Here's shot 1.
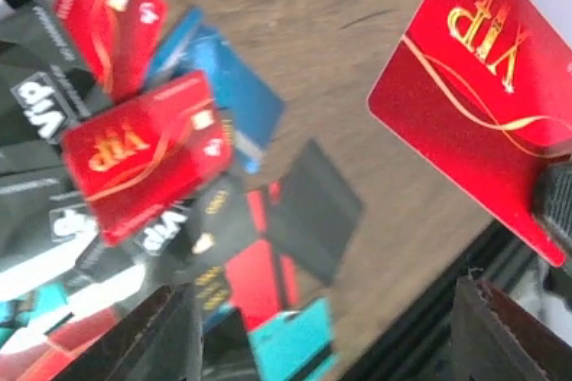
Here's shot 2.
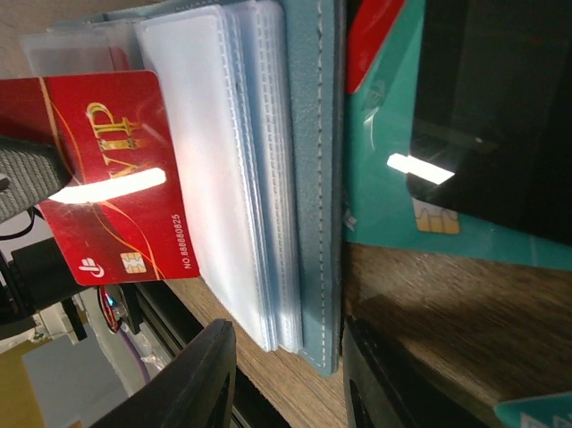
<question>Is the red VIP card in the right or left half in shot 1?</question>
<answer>Right</answer>
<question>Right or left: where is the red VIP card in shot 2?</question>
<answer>Left</answer>
